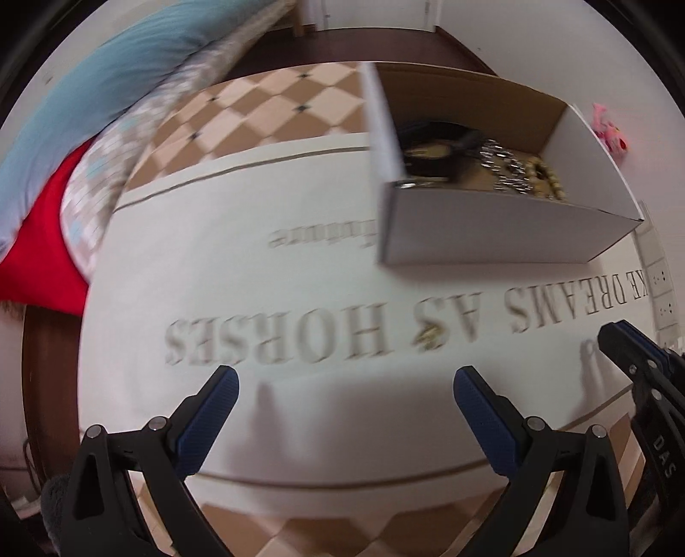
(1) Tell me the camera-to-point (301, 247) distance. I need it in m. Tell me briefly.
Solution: The camera is 0.161 m from point (301, 247).
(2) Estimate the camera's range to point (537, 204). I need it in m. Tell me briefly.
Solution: Somewhere near 0.085 m.
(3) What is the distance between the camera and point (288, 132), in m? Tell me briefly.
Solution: Close to 0.199 m.
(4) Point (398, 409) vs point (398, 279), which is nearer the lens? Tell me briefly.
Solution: The closer one is point (398, 409).
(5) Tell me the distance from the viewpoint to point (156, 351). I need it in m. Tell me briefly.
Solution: Close to 0.145 m.
